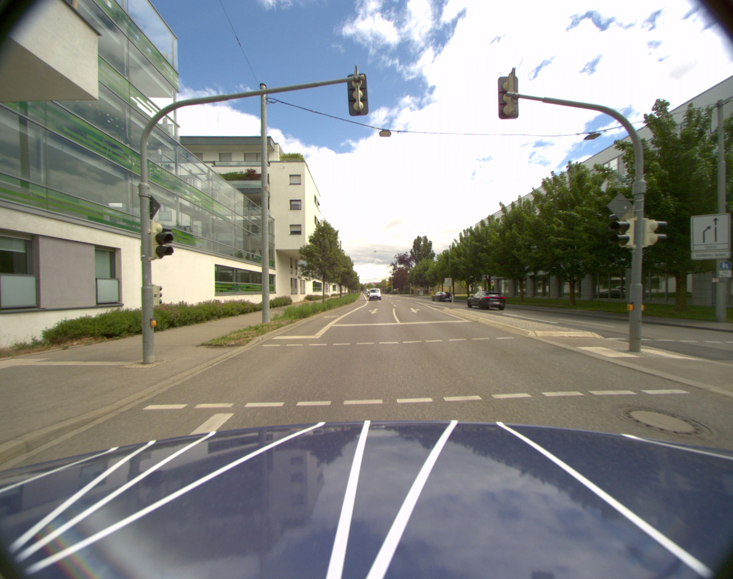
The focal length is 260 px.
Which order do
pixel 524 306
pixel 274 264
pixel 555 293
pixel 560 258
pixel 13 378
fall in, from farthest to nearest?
pixel 555 293 → pixel 274 264 → pixel 524 306 → pixel 560 258 → pixel 13 378

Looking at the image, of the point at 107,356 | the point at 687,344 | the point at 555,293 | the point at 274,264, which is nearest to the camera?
the point at 107,356

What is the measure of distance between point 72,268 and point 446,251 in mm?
51200

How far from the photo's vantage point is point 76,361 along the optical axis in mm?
6433

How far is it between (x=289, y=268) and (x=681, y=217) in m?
33.7

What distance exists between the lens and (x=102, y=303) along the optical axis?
32.2 feet

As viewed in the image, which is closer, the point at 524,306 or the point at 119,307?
the point at 119,307

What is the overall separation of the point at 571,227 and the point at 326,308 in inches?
813

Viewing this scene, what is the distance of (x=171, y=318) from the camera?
11.0 m

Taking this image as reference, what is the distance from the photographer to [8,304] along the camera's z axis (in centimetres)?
720

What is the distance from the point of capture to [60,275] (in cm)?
844

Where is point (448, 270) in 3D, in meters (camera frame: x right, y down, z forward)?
(14.53, -4.00, 46.31)

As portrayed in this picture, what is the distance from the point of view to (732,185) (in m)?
12.4

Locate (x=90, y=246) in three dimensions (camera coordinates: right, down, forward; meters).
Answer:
(-10.03, -1.65, 9.29)

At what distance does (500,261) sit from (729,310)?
1711cm

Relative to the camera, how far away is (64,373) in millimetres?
5400

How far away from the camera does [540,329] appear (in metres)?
8.82

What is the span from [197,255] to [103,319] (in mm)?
7330

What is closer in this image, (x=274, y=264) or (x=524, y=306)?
(x=524, y=306)

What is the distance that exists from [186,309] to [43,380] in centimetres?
804

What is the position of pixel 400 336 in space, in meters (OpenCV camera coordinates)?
(1.15, 1.58, 9.24)

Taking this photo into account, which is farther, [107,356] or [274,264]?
[274,264]

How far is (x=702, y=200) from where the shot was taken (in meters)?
12.5
